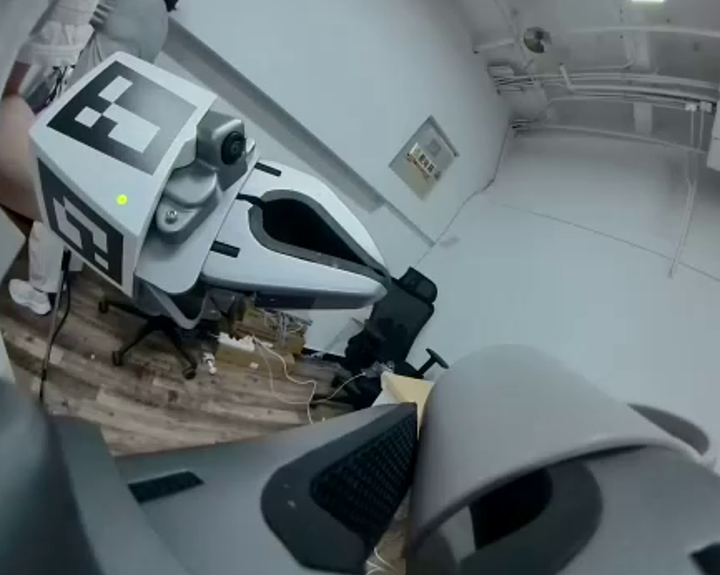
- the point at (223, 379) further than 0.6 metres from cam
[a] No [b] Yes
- b
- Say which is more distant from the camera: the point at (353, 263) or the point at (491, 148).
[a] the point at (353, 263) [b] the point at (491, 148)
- b
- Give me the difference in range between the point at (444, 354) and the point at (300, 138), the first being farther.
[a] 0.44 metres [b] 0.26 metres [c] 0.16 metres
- b
